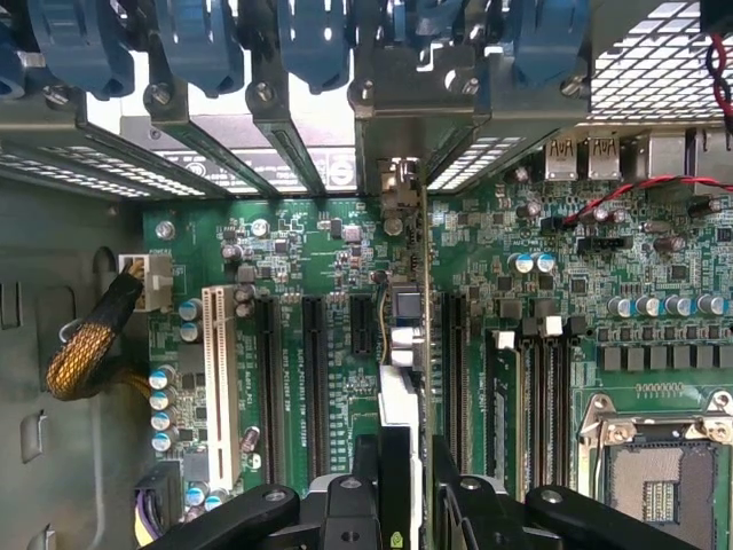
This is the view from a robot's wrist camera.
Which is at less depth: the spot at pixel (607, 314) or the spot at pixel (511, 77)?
the spot at pixel (511, 77)
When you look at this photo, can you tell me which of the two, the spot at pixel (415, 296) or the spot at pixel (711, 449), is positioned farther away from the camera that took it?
the spot at pixel (711, 449)
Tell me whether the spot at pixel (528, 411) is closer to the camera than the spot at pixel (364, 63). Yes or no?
no
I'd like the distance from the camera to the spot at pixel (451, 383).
20 centimeters
